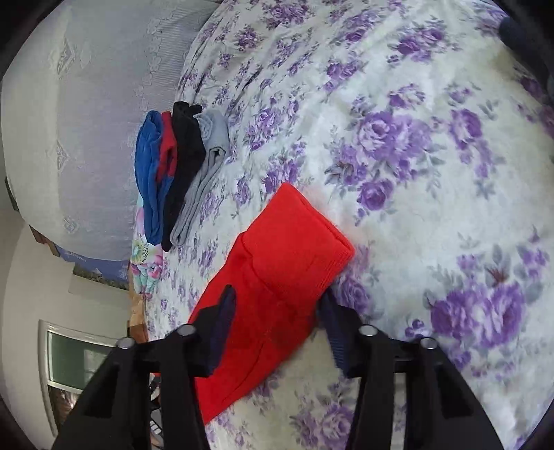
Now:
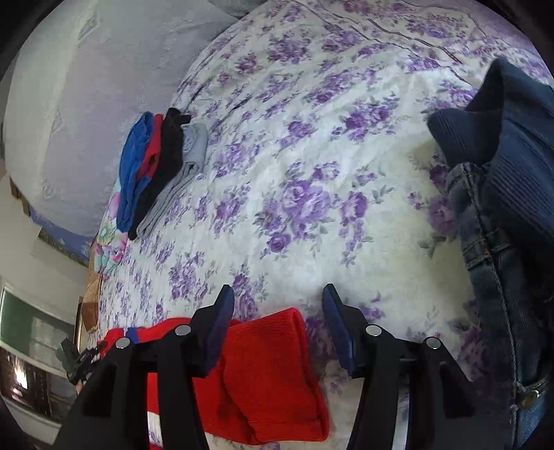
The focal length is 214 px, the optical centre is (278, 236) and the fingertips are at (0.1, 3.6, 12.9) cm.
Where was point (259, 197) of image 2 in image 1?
[322, 151]
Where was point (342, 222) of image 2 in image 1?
[458, 146]
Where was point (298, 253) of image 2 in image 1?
[413, 199]
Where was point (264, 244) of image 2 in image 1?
[354, 204]
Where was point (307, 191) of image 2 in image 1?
[392, 124]
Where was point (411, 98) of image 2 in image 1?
[454, 18]
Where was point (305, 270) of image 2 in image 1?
[428, 219]
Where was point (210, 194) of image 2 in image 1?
[248, 171]
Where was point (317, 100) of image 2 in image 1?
[349, 40]
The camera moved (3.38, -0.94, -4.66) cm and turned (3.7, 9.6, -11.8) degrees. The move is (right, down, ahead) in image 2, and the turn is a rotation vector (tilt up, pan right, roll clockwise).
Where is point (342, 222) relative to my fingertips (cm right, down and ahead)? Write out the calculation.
Match in image 1: (458, 146)
Lens distortion: too large to triangulate
Estimated depth ≈ 11.9 cm
Right of the camera = (x − centre x) × depth / focal length = (342 − 278) × 11.9 / 214 = 3.6 cm
Down from the camera = (y − centre y) × depth / focal length = (222 − 236) × 11.9 / 214 = -0.8 cm
Offset = (right, down, depth) − fingertips = (3.6, -0.8, 11.9) − (0.1, 3.6, 12.9) = (3.5, -4.4, -1.0) cm
Would the fingertips close on that exact spot? no
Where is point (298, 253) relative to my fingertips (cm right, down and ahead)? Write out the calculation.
Match in image 1: (413, 199)
Lens distortion: too large to triangulate
Estimated depth ≈ 13.2 cm
Right of the camera = (x − centre x) × depth / focal length = (298 − 278) × 13.2 / 214 = 1.2 cm
Down from the camera = (y − centre y) × depth / focal length = (253 − 236) × 13.2 / 214 = 1.0 cm
Offset = (right, down, depth) − fingertips = (1.2, 1.0, 13.2) − (0.1, 3.6, 12.9) = (1.1, -2.6, 0.3) cm
Would the fingertips close on that exact spot? no
